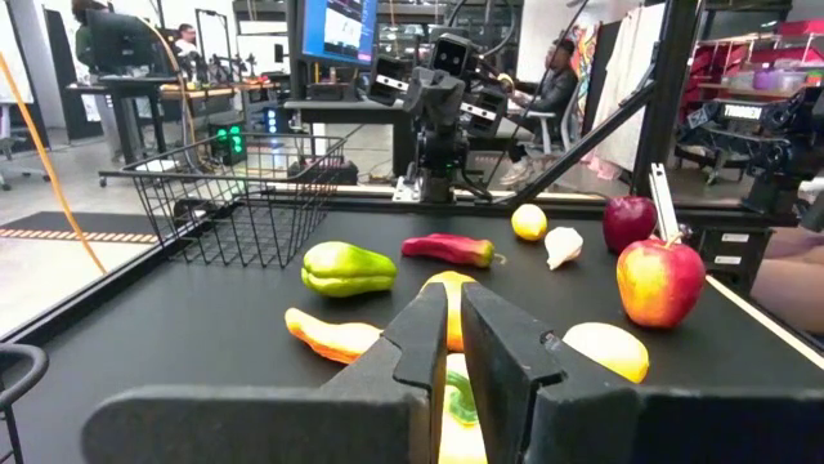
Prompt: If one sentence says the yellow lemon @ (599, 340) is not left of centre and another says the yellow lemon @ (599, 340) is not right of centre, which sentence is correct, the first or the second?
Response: the first

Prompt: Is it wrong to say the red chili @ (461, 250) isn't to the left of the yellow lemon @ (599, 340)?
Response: yes

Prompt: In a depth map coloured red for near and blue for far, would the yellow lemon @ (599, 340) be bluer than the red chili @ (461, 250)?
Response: no

